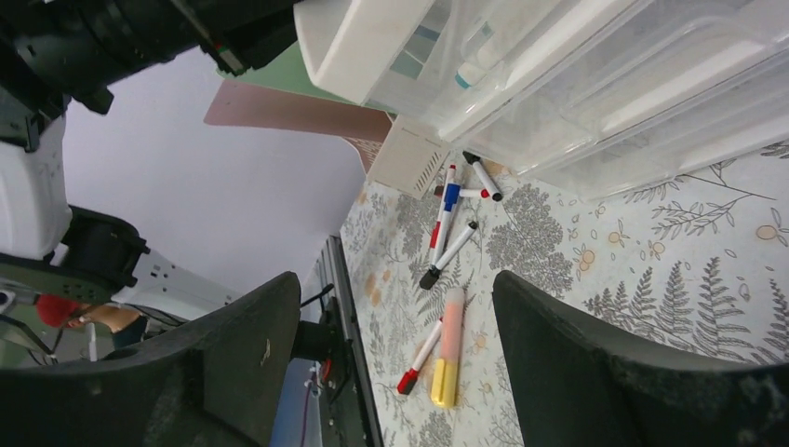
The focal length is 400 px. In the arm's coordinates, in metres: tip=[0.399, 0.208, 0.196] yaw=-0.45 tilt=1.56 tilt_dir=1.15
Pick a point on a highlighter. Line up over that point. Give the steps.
Highlighter: at (445, 379)
Spot straight below the gripper: (687, 367)
Gap right in the picture ≈ -0.208 m
Gap up in the picture ≈ 0.048 m, ignoring height (the point only appears below the landing spot because of the viewpoint)
Picture right, in the arm's axes = (cos(yaw), sin(yaw)) = (cos(-0.45), sin(-0.45)) = (0.900, -0.435)
Picture up, in the arm's axes = (-sin(yaw), cos(yaw)) = (0.435, 0.900)
Move = gap right × picture right + gap up × picture up = -0.208 × (0.900, -0.435) + 0.048 × (0.435, 0.900) = (-0.166, 0.134) m
Goal = tip + move = (0.399, 0.208) + (-0.166, 0.134) = (0.233, 0.342) m
Distance to move = √((-0.166)² + 0.134²) = 0.213 m
Lined up already (within 0.02 m)? 0.213 ≥ 0.02, so no
